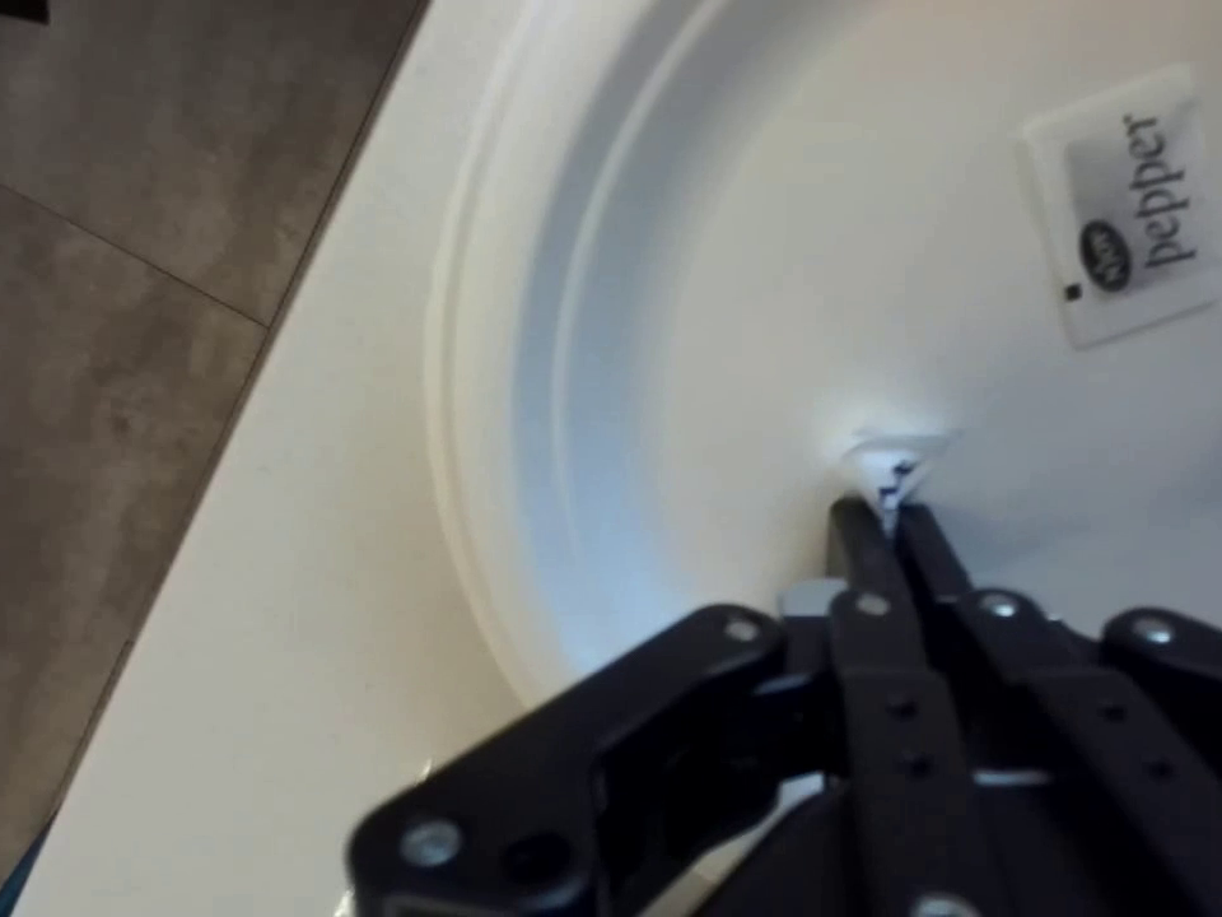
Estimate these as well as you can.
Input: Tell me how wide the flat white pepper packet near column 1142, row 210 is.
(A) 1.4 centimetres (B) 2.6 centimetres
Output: B
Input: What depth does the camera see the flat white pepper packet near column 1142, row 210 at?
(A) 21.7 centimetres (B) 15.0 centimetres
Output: B
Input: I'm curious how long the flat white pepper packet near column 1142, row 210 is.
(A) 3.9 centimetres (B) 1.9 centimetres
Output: A
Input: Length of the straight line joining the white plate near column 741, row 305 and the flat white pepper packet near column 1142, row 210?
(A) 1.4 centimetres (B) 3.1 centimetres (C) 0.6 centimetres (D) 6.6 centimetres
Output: D
